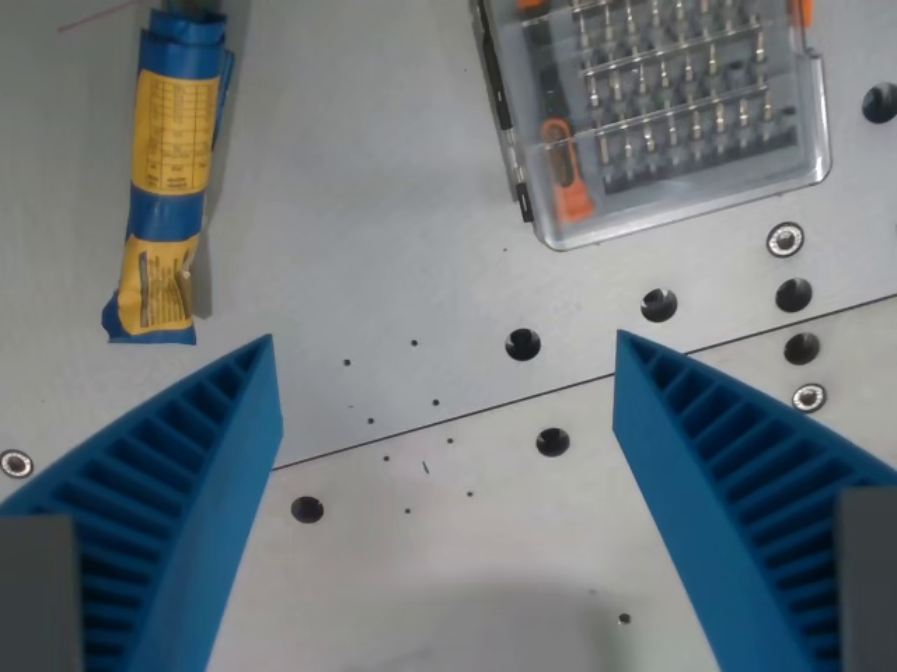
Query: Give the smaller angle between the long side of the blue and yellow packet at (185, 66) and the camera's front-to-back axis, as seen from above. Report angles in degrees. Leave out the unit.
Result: 16
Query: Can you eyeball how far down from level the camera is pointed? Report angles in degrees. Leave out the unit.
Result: 65
